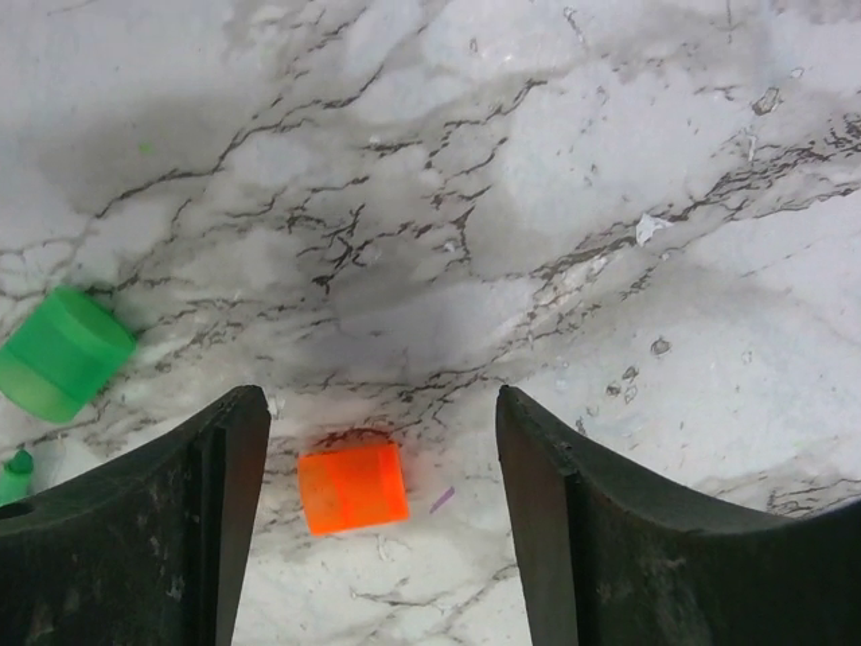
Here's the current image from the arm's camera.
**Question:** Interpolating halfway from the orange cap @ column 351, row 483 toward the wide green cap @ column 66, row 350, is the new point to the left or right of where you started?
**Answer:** Left.

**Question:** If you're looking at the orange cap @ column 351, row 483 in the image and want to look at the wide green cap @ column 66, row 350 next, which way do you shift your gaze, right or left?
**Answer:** Left.

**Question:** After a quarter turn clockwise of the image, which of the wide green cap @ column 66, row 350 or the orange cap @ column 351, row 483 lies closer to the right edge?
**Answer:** The wide green cap.

